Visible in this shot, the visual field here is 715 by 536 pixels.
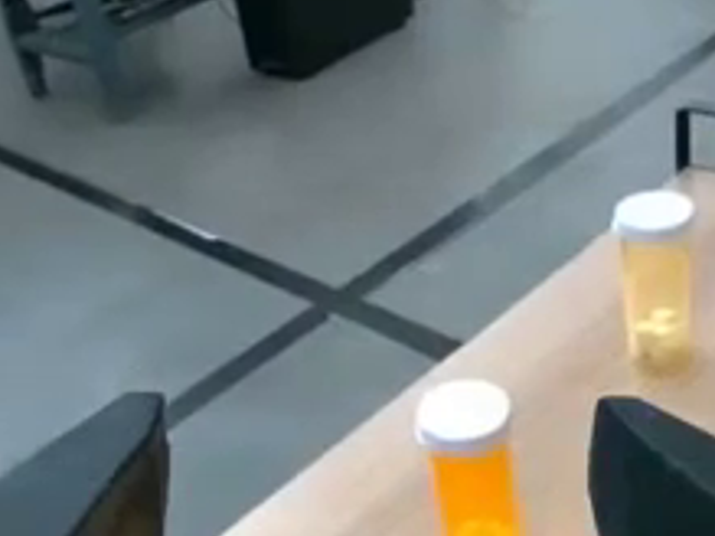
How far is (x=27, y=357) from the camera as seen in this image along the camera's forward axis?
2.288 metres

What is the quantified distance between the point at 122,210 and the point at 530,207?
1.085m

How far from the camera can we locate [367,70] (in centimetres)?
329.8

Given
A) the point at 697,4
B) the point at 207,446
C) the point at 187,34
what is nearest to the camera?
the point at 207,446

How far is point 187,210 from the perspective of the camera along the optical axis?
2.725 meters

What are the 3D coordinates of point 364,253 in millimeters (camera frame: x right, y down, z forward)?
(11, -33, 2395)

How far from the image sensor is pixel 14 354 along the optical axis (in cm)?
230.0

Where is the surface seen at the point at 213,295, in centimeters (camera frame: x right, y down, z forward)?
(-32.4, 6.2, 235.8)

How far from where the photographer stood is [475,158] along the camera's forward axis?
2683 millimetres

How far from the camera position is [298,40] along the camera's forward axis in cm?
326.0

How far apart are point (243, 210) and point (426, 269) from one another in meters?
0.593

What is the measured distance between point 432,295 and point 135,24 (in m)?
1.723

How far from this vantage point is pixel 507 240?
2343 millimetres

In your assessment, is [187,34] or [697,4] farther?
[187,34]

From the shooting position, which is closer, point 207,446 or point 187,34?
point 207,446

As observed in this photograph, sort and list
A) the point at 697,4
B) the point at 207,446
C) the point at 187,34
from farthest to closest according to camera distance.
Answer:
the point at 187,34 > the point at 697,4 > the point at 207,446

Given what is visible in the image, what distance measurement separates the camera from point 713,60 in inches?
114.17

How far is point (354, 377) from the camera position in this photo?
201.0 centimetres

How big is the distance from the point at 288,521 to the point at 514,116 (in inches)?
101.27

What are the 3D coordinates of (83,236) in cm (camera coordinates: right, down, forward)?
(-71.3, -8.0, 270.8)

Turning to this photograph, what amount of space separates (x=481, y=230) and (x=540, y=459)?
2049 millimetres

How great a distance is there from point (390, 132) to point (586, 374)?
8.356ft
